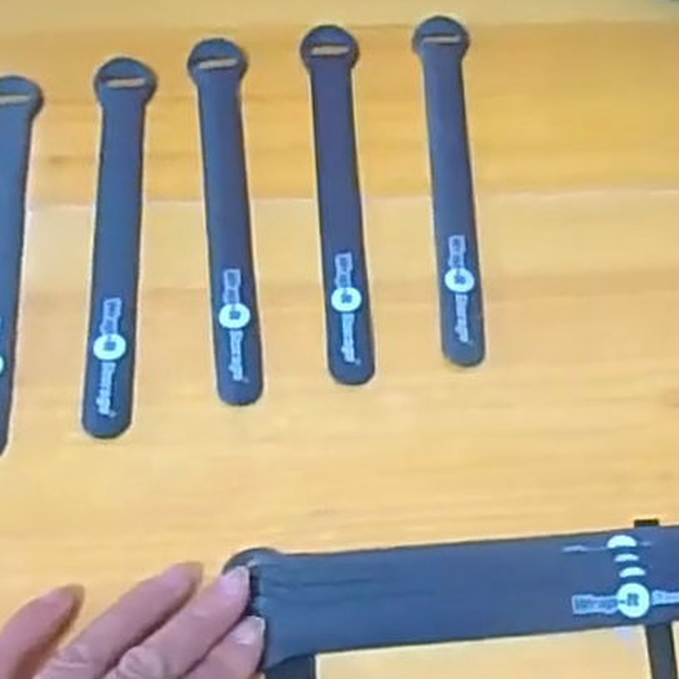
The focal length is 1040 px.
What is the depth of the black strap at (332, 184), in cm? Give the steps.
Edges: (327, 26), (347, 385)
Physical size ≈ 16.9 cm
Size in pixels = sqrt((347 - 327)^2 + (385 - 26)^2) = 360 px
Depth = focal length * physical size / size in pixels = 1040 * 16.9 / 360 = 48.8 cm
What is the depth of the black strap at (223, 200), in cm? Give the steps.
Edges: (214, 39), (234, 405)
Physical size ≈ 17.0 cm
Size in pixels = sqrt((234 - 214)^2 + (405 - 39)^2) = 367 px
Depth = focal length * physical size / size in pixels = 1040 * 17.0 / 367 = 48.2 cm
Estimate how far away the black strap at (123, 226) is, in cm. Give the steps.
Edges: (125, 58), (111, 440)
Physical size ≈ 17.3 cm
Size in pixels = sqrt((125 - 111)^2 + (440 - 58)^2) = 382 px
Depth = focal length * physical size / size in pixels = 1040 * 17.3 / 382 = 47.1 cm
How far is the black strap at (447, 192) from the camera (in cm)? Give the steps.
Edges: (438, 17), (460, 367)
Physical size ≈ 16.7 cm
Size in pixels = sqrt((460 - 438)^2 + (367 - 17)^2) = 351 px
Depth = focal length * physical size / size in pixels = 1040 * 16.7 / 351 = 49.5 cm
